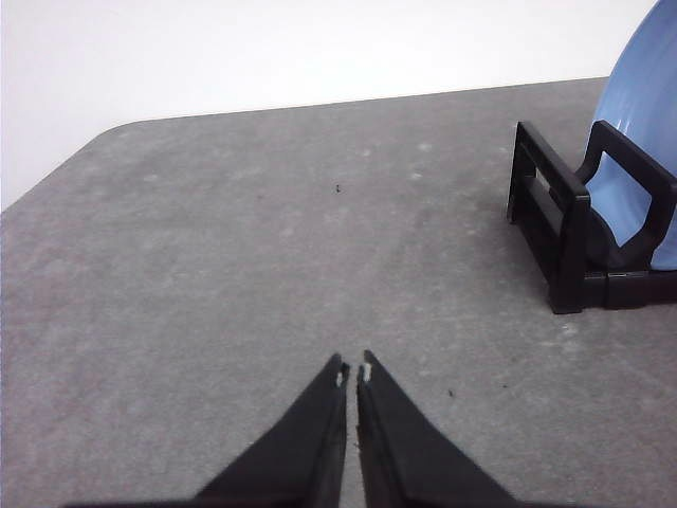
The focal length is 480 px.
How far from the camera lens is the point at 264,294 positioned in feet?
1.115

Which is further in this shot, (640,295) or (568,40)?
(568,40)

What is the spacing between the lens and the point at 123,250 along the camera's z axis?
41.3cm

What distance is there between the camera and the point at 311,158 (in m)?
0.539

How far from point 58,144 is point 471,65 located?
62.3 centimetres

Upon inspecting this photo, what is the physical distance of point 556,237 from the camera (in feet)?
0.944

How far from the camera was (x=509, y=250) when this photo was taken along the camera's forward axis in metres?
0.355

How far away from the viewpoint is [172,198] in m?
0.489

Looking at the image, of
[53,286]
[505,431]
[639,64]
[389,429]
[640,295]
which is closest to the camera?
[389,429]

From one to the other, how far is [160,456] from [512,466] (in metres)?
0.169

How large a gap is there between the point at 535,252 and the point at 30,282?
1.280 feet

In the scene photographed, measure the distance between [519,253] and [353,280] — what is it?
0.402 feet

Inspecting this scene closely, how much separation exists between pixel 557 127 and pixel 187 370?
46.1cm

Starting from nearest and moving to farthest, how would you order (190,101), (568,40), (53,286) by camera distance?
(53,286), (568,40), (190,101)

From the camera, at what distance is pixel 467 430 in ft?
0.767

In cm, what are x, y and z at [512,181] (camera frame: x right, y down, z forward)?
(12.6, -5.6, 37.9)

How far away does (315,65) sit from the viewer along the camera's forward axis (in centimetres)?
67.5

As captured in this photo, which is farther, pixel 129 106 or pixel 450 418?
pixel 129 106

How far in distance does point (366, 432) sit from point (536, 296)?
0.244m

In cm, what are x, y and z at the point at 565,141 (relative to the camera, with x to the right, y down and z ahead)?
(22.3, -11.7, 50.4)

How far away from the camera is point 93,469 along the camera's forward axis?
23.7 centimetres

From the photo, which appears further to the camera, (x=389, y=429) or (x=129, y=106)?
(x=129, y=106)

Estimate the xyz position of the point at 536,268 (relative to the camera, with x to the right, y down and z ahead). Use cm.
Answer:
(12.8, 1.1, 33.3)
